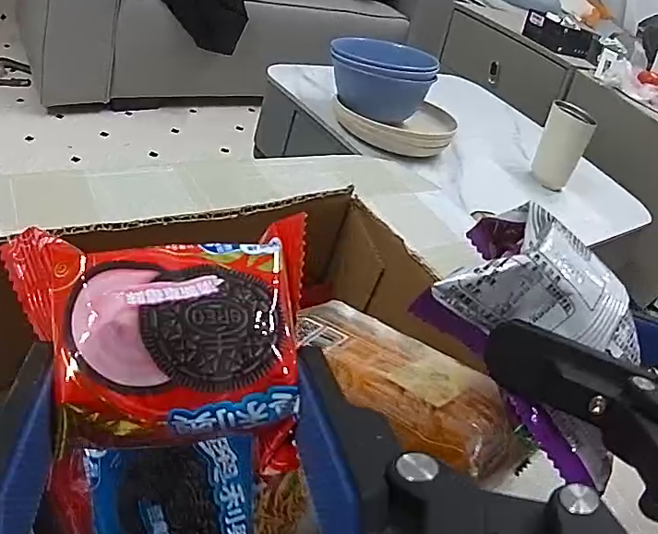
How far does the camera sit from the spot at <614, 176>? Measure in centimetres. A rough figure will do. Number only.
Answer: 146
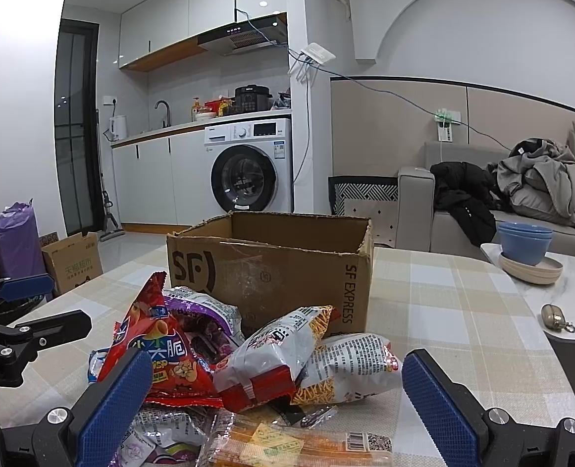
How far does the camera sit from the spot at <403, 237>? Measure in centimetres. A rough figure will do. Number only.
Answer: 175
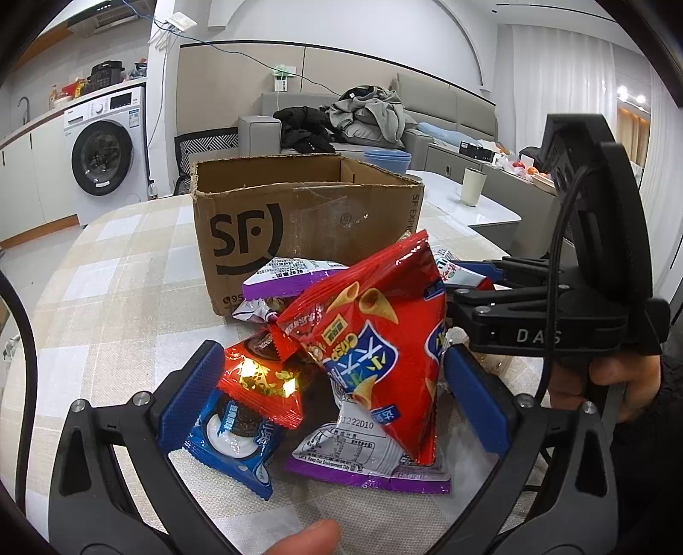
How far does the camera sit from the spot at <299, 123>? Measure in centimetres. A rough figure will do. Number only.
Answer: 173
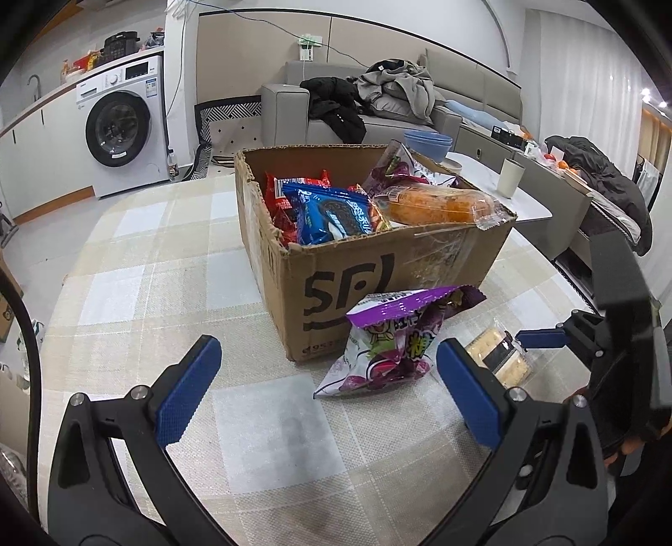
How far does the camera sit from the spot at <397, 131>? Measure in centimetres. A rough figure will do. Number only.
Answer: 171
